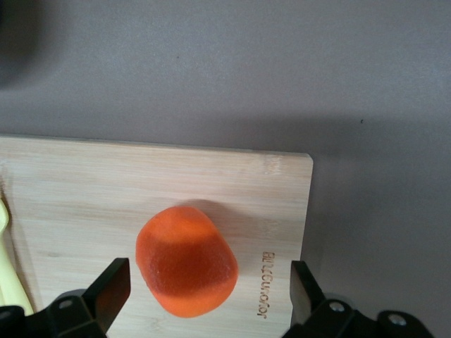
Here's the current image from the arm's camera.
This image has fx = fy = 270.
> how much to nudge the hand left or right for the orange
Left 15 mm
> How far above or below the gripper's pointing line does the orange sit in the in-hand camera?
Up 5 mm
